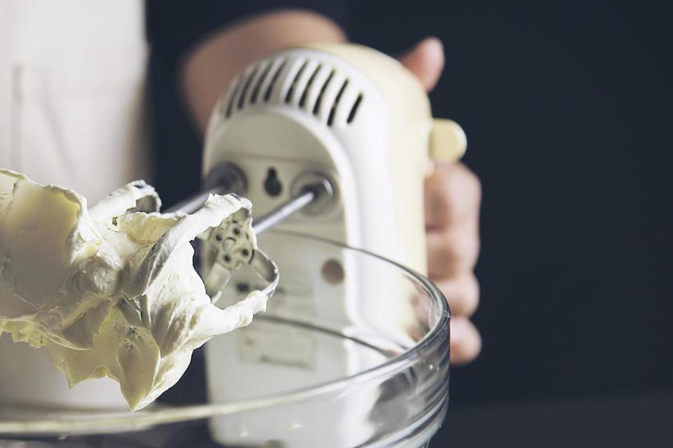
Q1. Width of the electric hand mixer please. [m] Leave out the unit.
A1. 0.092

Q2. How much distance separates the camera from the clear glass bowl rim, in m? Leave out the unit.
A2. 0.467

